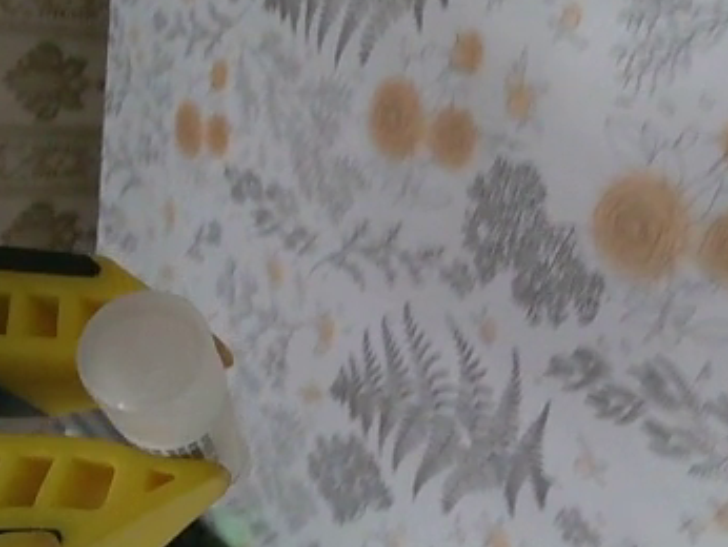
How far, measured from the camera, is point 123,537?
178mm

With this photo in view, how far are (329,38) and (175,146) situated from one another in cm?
19.1

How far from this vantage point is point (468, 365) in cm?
38.7

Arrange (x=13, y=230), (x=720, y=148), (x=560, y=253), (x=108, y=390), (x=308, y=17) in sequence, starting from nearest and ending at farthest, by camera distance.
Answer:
(x=108, y=390)
(x=720, y=148)
(x=560, y=253)
(x=308, y=17)
(x=13, y=230)

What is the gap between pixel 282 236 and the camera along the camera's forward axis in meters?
0.50

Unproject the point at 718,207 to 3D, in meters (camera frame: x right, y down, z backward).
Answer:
(0.126, -0.024, -0.283)

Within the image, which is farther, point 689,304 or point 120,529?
point 689,304

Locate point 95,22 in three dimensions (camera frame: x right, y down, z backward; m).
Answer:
(-0.236, -0.222, -0.731)

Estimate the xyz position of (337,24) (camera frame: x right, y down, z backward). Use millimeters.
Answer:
(-14, -134, -440)

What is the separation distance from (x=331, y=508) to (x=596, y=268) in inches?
9.45

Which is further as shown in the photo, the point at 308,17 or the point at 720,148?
the point at 308,17

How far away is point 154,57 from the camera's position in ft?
1.99

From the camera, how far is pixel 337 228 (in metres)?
0.46

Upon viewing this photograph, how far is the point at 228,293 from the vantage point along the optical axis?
0.56m

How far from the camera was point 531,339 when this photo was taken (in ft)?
1.17

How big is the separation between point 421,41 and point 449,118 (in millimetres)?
42

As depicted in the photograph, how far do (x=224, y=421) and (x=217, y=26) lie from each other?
0.41 meters

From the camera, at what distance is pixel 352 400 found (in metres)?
0.46

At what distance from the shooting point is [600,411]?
0.33 m

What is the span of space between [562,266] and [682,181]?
0.07m

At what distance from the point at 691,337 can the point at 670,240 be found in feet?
0.12

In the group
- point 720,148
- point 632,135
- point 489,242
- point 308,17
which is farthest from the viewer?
point 308,17

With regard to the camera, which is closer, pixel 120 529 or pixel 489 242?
pixel 120 529
